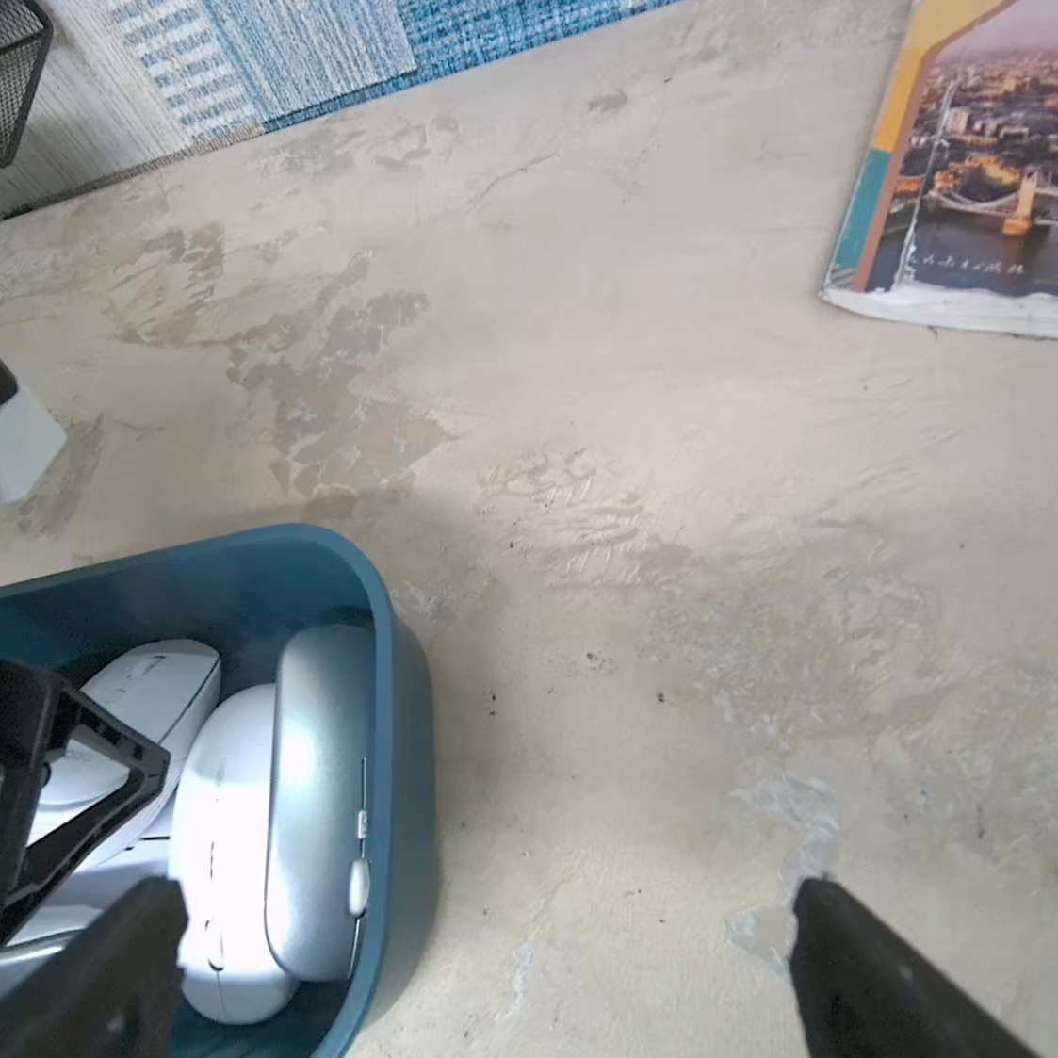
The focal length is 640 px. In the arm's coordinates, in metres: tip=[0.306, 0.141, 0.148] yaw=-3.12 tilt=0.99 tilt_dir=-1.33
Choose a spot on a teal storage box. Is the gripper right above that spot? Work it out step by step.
Teal storage box: pixel (236, 591)
Going straight down, the gripper lands at: (617, 927)
Offset right in the image ≈ -0.139 m
Offset up in the image ≈ 0.111 m
Image right, in the arm's axes = (cos(yaw), sin(yaw)) = (cos(-3.12), sin(-3.12)) = (-1.000, -0.022)
Image up, in the arm's axes = (-sin(yaw), cos(yaw)) = (0.022, -1.000)
Move = offset right × image right + offset up × image up = -0.139 × (-1.000, -0.022) + 0.111 × (0.022, -1.000) = (0.141, -0.108) m
Target = tip + move = (0.306, 0.141) + (0.141, -0.108) = (0.447, 0.033) m
Length of the move = √(0.141² + (-0.108)²) = 0.178 m
Lined up (within 0.02 m)? 0.178 ≥ 0.02, so no
